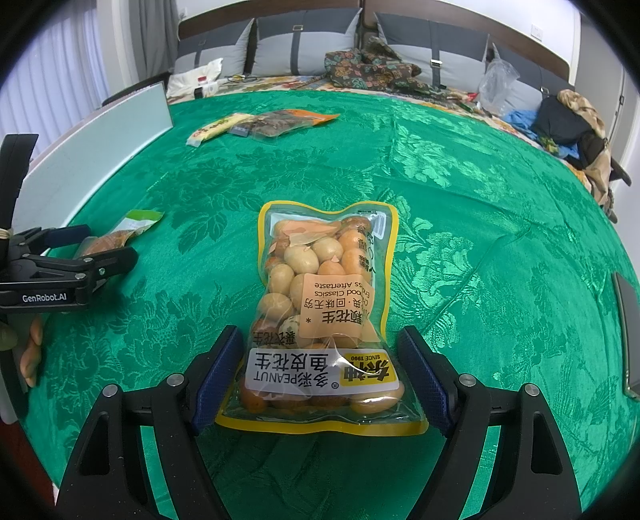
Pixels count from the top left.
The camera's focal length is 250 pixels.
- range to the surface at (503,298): 13.0 centimeters
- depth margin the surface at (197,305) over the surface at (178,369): 2.5 centimeters
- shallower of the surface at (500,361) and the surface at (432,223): the surface at (500,361)
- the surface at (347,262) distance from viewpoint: 11.7 centimeters
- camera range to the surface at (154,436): 8.2 centimeters
